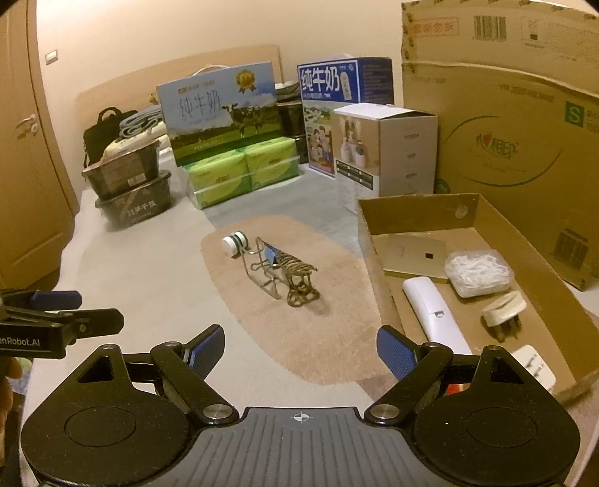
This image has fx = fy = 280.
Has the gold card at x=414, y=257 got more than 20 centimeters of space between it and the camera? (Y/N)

Y

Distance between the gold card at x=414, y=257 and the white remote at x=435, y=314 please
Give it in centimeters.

Around 11.1 centimeters, point to point.

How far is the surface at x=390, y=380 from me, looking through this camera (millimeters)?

It's roughly 237 millimeters from the lens.

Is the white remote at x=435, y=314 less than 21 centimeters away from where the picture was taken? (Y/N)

N

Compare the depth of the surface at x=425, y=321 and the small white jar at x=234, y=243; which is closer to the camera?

The surface at x=425, y=321 is nearer the lens.

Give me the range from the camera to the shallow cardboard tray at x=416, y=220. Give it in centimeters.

41.9 centimeters from the camera.

